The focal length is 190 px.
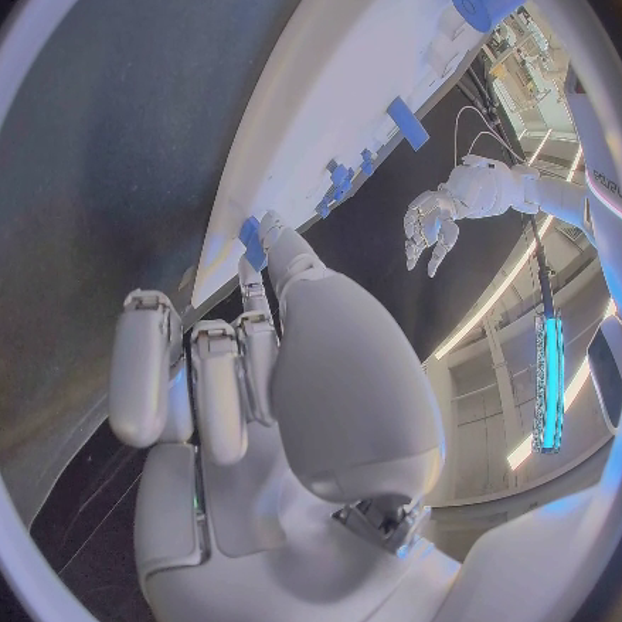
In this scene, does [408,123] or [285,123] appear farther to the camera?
[408,123]

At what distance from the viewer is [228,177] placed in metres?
0.069

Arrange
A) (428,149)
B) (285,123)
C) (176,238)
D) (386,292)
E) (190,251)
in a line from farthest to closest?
(386,292) > (428,149) > (190,251) > (176,238) > (285,123)

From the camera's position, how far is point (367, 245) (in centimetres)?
101.0

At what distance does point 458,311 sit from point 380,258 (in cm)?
66.6

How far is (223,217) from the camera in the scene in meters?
0.085

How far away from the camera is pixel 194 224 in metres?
0.082

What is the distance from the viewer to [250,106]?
5.0 centimetres

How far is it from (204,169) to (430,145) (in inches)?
34.46

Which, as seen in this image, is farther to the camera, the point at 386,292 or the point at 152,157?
the point at 386,292

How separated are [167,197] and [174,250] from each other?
1.35 inches

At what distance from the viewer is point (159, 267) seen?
78mm

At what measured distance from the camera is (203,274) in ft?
0.388

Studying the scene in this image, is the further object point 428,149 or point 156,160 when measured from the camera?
point 428,149

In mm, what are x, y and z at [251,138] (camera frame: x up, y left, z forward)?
(52, 22, 58)

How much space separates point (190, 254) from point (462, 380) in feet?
11.341

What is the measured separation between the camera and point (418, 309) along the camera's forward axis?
111.1 centimetres

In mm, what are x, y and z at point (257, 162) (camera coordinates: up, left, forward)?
(49, 22, 67)

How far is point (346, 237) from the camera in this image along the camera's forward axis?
1005mm

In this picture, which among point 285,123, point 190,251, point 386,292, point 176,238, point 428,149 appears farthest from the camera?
point 386,292

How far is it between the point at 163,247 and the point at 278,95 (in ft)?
0.238

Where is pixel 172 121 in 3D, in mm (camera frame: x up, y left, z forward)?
(41, 37, 33)

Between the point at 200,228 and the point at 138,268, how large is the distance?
0.038m
